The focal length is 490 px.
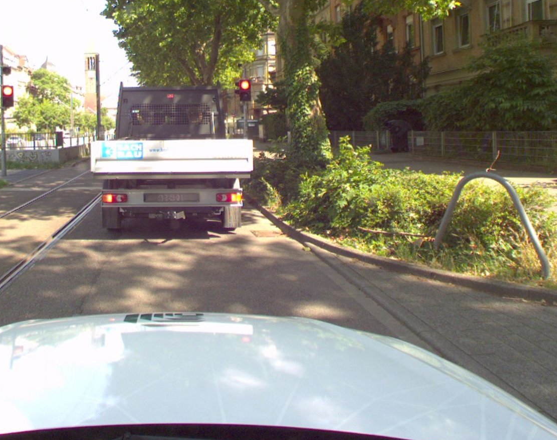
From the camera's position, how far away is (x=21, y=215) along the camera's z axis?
26.6 feet

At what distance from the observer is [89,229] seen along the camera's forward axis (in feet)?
23.6

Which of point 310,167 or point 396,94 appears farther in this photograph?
point 396,94

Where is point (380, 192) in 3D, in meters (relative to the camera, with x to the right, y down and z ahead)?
(1.18, -0.38, 6.59)

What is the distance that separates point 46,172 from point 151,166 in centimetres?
1276

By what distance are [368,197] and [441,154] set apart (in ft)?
39.8

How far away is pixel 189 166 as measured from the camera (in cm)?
621

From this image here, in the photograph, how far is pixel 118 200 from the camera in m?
6.45

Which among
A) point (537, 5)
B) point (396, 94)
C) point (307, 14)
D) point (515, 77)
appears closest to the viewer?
point (307, 14)

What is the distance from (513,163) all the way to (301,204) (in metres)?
9.01

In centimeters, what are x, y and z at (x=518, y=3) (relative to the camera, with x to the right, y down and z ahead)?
(981, -915, 2242)

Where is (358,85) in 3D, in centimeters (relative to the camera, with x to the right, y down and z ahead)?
(385, -672, 2548)

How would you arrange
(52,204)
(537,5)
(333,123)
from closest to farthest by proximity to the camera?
(52,204), (537,5), (333,123)

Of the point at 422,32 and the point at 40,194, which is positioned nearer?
the point at 40,194

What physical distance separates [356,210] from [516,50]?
37.6ft

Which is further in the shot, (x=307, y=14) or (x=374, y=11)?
(x=374, y=11)

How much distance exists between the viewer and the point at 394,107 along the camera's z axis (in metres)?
23.1

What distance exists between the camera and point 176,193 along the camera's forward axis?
6677 millimetres

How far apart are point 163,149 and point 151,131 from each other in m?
2.44

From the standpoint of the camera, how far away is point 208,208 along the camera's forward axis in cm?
675

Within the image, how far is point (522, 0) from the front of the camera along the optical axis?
72.7 ft

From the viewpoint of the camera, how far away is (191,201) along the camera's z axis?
672cm

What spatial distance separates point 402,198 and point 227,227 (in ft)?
8.04
